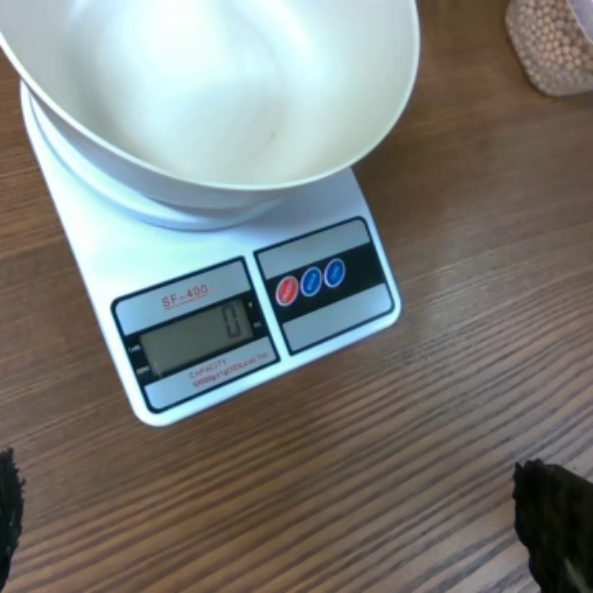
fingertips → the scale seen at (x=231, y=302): 6.7 inches
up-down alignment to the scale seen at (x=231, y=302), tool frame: 1.7 inches down
